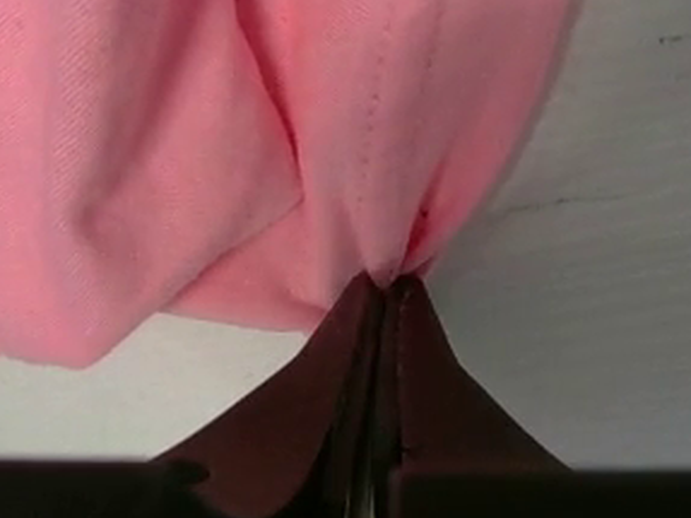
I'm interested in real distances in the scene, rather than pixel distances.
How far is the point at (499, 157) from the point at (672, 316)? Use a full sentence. The point at (499, 157) and the point at (672, 316) are 1.4 in apart.
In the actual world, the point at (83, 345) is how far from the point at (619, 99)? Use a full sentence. The point at (619, 99) lies at a distance from the point at (83, 345) of about 3.7 in.
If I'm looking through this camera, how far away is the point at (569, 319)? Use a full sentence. Looking through the camera, the point at (569, 319) is about 5.7 in away.
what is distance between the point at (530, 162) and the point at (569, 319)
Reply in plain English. Straight-line distance, the point at (530, 162) to the point at (569, 319): 1.1 in.
